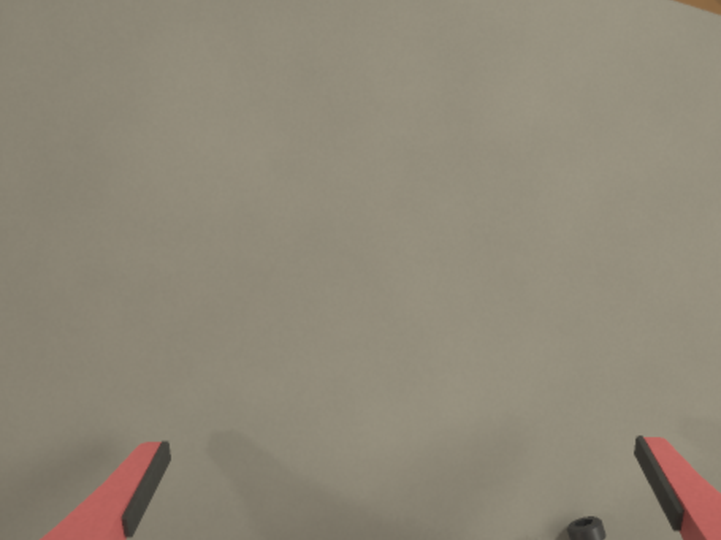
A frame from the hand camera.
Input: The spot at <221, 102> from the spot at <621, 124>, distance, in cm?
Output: 9.2 centimeters
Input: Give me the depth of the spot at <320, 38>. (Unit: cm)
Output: 16.0 centimeters
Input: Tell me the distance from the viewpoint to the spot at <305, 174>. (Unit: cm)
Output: 15.7 centimeters
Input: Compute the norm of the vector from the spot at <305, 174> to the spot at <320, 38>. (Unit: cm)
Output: 3.1 centimeters
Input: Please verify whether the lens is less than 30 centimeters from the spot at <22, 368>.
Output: yes
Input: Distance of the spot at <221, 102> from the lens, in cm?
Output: 15.7 centimeters
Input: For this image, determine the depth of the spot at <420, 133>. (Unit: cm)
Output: 16.0 centimeters
